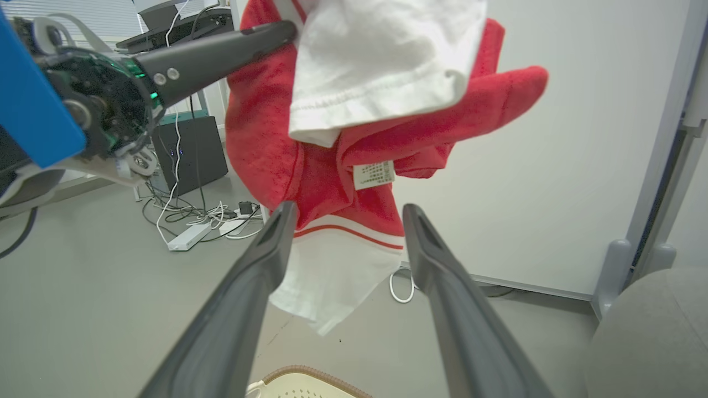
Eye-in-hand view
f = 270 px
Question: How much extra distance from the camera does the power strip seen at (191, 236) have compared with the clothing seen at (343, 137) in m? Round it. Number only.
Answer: 1.11

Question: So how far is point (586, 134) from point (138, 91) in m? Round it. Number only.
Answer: 0.72

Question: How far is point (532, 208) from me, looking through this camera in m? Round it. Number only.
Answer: 0.63

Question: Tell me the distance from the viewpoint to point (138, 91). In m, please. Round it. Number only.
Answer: 0.11

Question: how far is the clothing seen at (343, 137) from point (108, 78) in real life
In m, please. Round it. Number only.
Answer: 0.09

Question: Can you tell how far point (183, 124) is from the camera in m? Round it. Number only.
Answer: 1.80

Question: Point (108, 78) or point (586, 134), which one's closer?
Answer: point (108, 78)

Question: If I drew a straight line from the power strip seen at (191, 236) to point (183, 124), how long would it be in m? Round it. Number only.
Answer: 0.97

